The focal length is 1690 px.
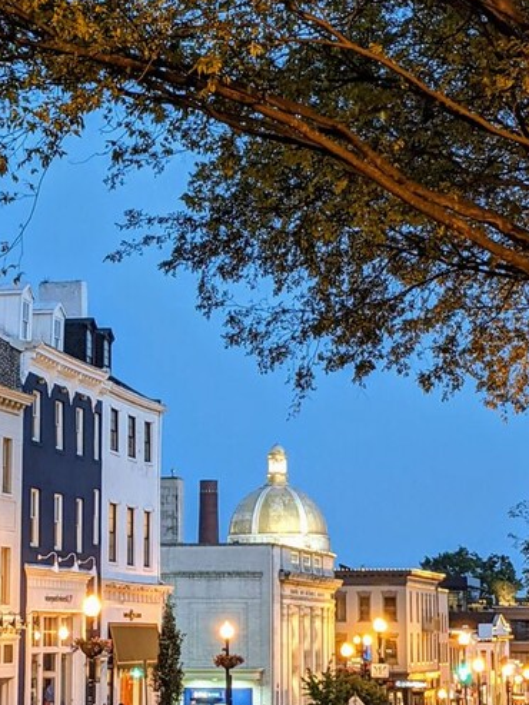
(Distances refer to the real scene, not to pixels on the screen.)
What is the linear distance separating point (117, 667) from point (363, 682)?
14402mm

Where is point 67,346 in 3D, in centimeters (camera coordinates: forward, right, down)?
(5836, -682, -20)

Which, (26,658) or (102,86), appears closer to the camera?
(102,86)

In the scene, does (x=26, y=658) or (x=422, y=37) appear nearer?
(x=422, y=37)

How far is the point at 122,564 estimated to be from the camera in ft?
201

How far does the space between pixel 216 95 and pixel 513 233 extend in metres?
2.49

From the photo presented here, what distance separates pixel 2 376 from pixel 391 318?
1419 inches

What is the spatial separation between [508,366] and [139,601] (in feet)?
149

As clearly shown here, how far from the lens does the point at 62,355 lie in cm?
5480

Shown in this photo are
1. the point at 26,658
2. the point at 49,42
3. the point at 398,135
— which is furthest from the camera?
the point at 26,658

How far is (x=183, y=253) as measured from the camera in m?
16.5

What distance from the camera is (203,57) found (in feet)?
37.9

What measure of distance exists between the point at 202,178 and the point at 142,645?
46983 millimetres

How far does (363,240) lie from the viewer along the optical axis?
15.7m

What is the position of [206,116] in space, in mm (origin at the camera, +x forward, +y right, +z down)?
(14154, -487, -1985)

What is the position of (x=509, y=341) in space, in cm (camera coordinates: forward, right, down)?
(1838, 266, -13)

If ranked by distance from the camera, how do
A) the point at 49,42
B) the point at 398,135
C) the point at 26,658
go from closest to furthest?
the point at 49,42 < the point at 398,135 < the point at 26,658

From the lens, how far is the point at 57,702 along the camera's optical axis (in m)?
54.4

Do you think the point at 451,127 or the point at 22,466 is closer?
the point at 451,127

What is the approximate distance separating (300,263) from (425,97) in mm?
2727

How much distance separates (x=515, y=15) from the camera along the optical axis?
12.6 metres

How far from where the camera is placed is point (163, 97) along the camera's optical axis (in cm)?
1250

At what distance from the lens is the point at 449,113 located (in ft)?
48.6
